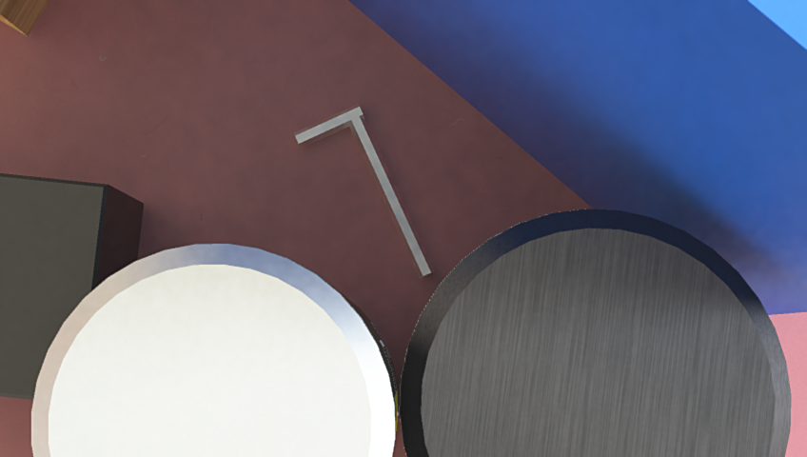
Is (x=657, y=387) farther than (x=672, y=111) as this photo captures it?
Yes

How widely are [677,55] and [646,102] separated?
0.124 ft

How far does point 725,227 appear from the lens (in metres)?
0.307

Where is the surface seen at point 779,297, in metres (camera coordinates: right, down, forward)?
(0.078, 0.014, 0.327)

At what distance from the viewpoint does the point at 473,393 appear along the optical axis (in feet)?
0.967

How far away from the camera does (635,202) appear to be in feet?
1.167

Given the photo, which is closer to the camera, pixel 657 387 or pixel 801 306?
pixel 657 387

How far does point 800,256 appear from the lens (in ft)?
0.924

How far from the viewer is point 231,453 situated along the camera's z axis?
0.282 m

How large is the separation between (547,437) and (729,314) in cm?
4.1

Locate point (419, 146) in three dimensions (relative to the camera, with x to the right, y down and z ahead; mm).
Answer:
(4, -21, 409)

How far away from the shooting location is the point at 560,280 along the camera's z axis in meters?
0.296

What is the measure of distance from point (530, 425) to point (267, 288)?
0.055 metres

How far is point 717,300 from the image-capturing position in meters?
0.296

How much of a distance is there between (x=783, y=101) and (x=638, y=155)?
99 millimetres

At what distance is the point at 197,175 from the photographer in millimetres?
409

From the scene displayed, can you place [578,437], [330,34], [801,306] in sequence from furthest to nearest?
[330,34]
[801,306]
[578,437]

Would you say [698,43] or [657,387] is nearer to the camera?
[698,43]

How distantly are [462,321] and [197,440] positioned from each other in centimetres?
5.4

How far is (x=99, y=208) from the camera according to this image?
358 millimetres

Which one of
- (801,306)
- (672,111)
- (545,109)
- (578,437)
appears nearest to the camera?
(672,111)

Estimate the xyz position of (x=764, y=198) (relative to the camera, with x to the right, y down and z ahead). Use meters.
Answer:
(0.061, -0.005, 0.265)

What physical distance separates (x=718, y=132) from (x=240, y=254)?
0.090 meters
